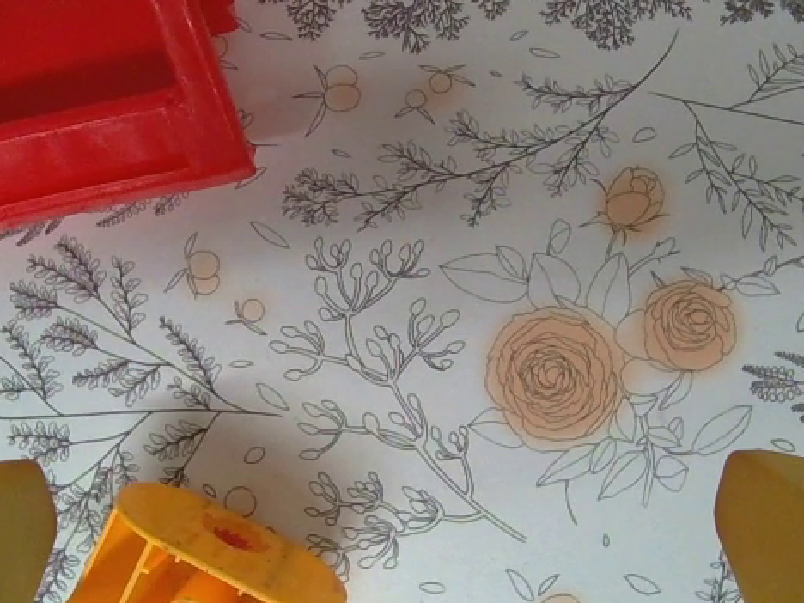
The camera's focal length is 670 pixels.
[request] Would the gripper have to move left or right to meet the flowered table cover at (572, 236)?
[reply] right
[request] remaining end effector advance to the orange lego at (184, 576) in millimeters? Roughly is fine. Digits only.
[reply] 41
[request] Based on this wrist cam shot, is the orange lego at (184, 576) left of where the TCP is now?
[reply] Yes.
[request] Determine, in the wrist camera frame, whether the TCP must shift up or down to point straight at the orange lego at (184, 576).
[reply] down
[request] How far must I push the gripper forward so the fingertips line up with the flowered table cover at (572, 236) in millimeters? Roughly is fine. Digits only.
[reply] 109
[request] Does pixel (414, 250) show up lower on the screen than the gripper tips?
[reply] No.
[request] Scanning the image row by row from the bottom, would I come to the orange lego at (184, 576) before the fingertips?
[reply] Yes.
